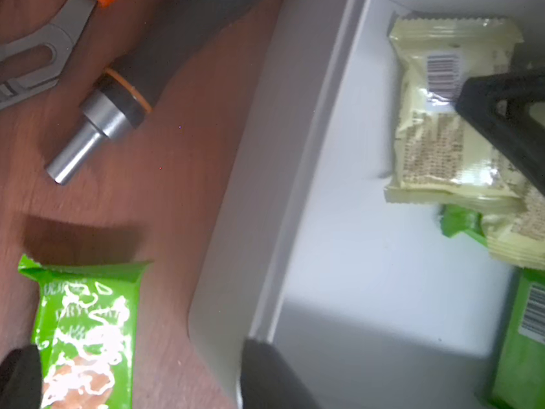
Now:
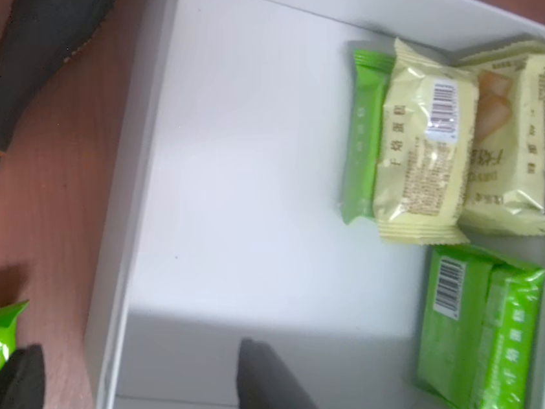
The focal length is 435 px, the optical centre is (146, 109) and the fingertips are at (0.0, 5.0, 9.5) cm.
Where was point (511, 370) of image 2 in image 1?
out of view
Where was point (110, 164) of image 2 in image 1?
[235, 141]
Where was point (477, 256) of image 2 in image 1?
out of view
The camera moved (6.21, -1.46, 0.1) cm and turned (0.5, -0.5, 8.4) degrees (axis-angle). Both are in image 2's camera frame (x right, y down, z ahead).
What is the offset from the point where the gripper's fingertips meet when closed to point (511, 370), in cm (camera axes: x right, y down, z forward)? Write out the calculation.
Match in image 1: out of view, so can't triangulate
Estimated depth ≈ 18.7 cm
Right of the camera ≈ 15.8 cm
Down from the camera ≈ 10.5 cm
From the fingertips = (right, down, depth) − fingertips = (15.8, 10.5, 18.7) − (0.0, 5.0, 9.5) = (15.8, 5.5, 9.2) cm
Between the fingers? no
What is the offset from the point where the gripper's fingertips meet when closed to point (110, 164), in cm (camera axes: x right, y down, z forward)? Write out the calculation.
Match in image 1: (235, 141)
Lens distortion: small
Without the rotation = (235, 141) rotated by (-0.5, 0.5, -8.4) degrees = (243, 131)
Disparity in x = 243 − 110 = 133 px
Pixels from centre = 243 − 146 = 97 px
Depth = (focal length × move right − pixels from centre × move ahead) ÷ disparity = (435 × 6.21 − 97 × 0.1) ÷ 133 = (2701.35 − 9.7) ÷ 133 = 2691.65 ÷ 133 = 20.2 cm
Right of the camera ≈ -1.7 cm
Down from the camera ≈ 2.4 cm
From the fingertips = (right, down, depth) − fingertips = (-1.7, 2.4, 20.2) − (0.0, 5.0, 9.5) = (-1.7, -2.6, 10.7) cm
Between the fingers? no
